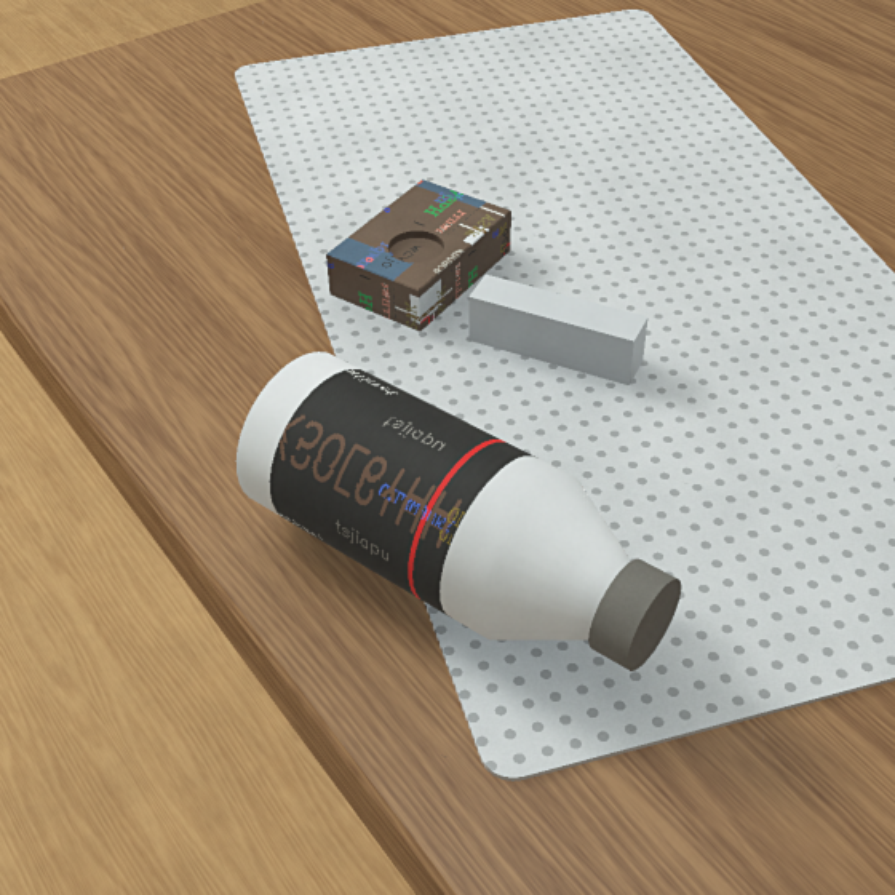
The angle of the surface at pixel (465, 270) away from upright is 0°.
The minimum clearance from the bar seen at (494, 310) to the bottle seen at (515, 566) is 0.074 metres.
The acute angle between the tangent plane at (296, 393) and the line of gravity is 74°.
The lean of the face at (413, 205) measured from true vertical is 90°.
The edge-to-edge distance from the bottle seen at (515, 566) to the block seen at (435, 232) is 0.070 metres.
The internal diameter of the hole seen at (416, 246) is 0.023 metres.
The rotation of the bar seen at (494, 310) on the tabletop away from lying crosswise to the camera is 25°.
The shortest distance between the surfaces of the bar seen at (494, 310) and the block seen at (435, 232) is 0.017 metres.
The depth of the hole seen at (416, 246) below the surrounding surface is 0.004 metres.
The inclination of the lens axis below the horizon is 43°.
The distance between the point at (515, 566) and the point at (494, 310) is 0.158 metres.
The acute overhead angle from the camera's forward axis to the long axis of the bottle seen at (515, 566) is 52°.
